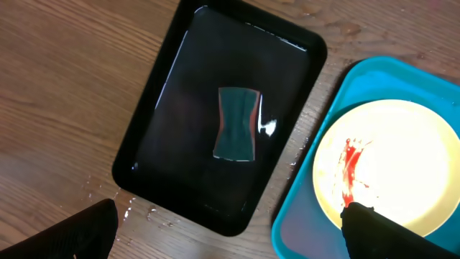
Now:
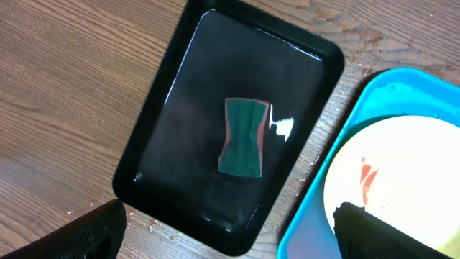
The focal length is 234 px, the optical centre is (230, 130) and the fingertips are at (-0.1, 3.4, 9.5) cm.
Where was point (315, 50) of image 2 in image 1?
[301, 41]
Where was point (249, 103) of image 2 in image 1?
[241, 92]
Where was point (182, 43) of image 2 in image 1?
[176, 38]
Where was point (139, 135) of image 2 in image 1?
[136, 126]
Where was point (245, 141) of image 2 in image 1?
[238, 128]
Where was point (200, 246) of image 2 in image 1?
[198, 231]
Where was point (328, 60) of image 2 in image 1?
[312, 50]
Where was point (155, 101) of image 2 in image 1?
[152, 93]
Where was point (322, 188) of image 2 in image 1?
[311, 171]
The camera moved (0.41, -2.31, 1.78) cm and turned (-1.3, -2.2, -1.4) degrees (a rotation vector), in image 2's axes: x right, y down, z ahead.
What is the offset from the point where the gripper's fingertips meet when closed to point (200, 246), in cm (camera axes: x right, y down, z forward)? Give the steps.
Match in image 1: (198, 231)
Lens distortion: small
Without the rotation = (198, 231) rotated by (1.3, 2.2, 1.4) degrees = (205, 224)
Disparity in y = 224 - 246 = -22 px
Pixels from centre = 224 - 130 = 94 px
Depth = (focal length * move down - pixels from centre * move ahead) / disparity = (234 * (-2.31) - 94 * 1.78) / (-22) = (-540.54 - 167.32) / (-22) = -707.86 / (-22) = 32.2 cm
Right of the camera ~ -4.2 cm
Down from the camera ~ 16.1 cm
From the fingertips = (right, down, depth) - fingertips = (-4.2, 16.1, 32.2) - (-0.1, 3.4, 9.5) = (-4.1, 12.7, 22.7) cm
Between the fingers? no
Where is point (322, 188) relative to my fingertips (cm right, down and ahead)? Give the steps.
Match in image 1: (311, 171)
Lens distortion: small
Without the rotation = (311, 171) rotated by (1.3, 2.2, 1.4) degrees = (320, 168)
Disparity in y = 168 - 188 = -20 px
Pixels from centre = 168 - 130 = 38 px
Depth = (focal length * move down - pixels from centre * move ahead) / disparity = (234 * (-2.31) - 38 * 1.78) / (-20) = (-540.54 - 67.64) / (-20) = -608.18 / (-20) = 30.4 cm
Right of the camera = (x - centre x) * depth / focal length = (322 - 230) * 30.4 / 234 = 12.0 cm
Down from the camera = (y - centre y) * depth / focal length = (188 - 130) * 30.4 / 234 = 7.5 cm
From the fingertips = (right, down, depth) - fingertips = (12.0, 7.5, 30.4) - (-0.1, 3.4, 9.5) = (12.1, 4.1, 20.9) cm
Between the fingers? no
